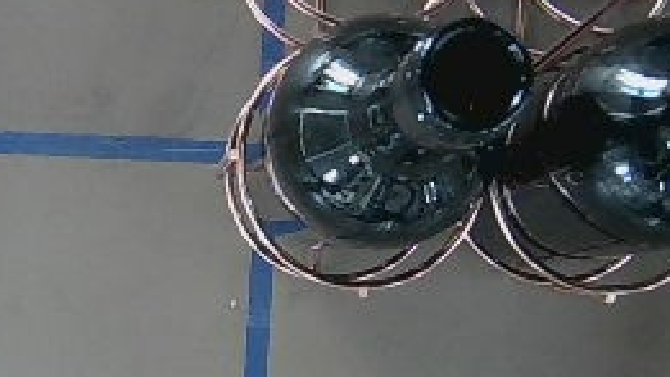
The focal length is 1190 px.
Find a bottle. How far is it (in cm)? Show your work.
Position in the image: (363, 178)
Edge pixels: (393, 245), (400, 20)
Size in pixels = √((400 − 393)² + (245 − 20)²) = 225 px
Actual size ≈ 6.7 cm
Depth = focal length × actual size / size in pixels = 1190 × 6.7 / 225 = 35.4 cm
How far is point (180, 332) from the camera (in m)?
0.52
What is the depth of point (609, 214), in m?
0.36
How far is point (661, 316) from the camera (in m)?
0.52
